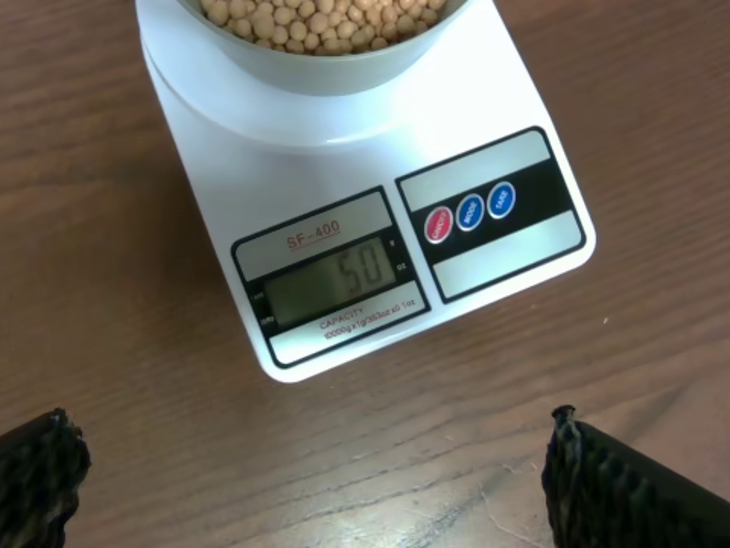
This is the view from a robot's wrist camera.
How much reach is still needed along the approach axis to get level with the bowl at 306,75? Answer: About 113 mm.
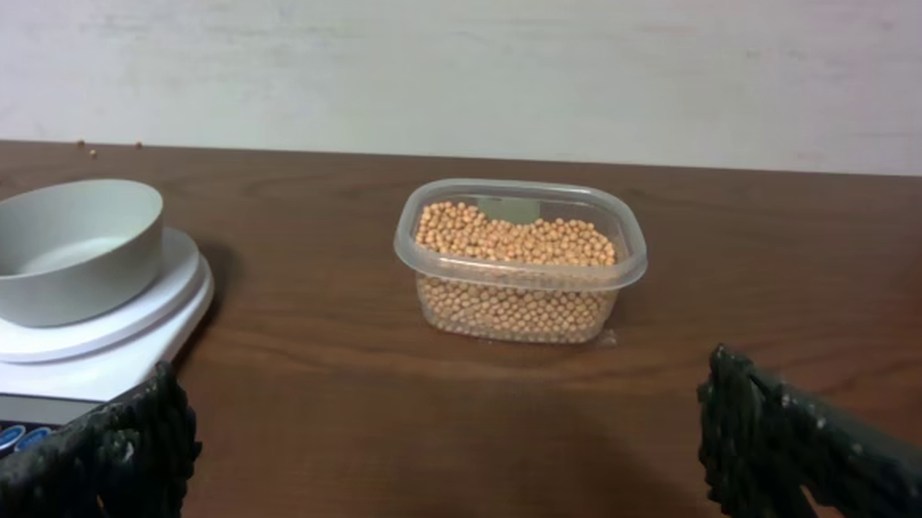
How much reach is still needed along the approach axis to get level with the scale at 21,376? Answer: About 155 mm.
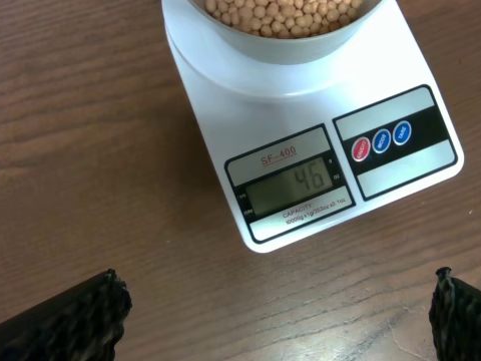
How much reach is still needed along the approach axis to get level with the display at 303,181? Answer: About 113 mm.
